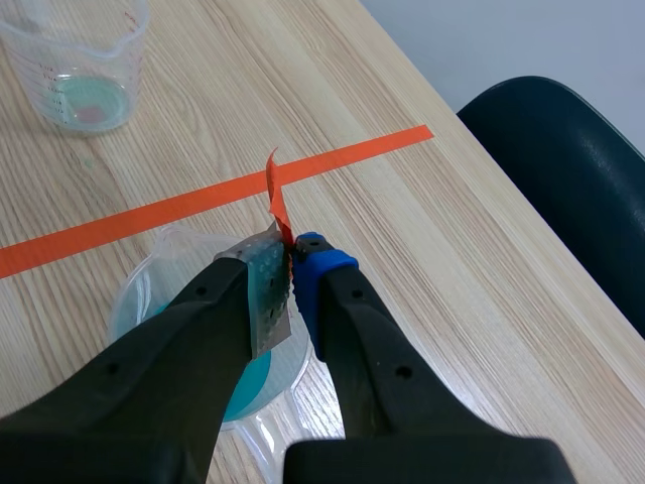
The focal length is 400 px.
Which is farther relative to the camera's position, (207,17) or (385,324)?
(207,17)

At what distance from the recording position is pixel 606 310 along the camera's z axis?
0.415m

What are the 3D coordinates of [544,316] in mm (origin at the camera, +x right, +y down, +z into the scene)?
(210, 74, 380)

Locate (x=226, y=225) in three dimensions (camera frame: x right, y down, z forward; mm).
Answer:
(-79, -11, 307)

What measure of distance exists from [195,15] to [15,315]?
33.7cm

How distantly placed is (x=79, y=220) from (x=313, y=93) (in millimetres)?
258

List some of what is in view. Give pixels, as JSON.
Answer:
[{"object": "empty beaker", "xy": [75, 59]}]

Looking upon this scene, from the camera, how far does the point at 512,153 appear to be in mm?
489

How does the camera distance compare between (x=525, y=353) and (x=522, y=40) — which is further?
(x=522, y=40)

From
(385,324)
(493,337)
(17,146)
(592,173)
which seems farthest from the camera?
(592,173)

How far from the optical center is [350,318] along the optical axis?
82mm

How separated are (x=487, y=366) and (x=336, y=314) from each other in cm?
28.5

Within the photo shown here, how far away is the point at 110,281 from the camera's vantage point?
10.15 inches

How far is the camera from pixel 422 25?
2.905 ft

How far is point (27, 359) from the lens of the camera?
8.73 inches

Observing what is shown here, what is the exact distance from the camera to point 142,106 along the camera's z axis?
33.4 centimetres

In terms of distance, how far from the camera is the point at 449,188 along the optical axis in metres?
0.419

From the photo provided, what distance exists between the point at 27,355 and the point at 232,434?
12.6 cm
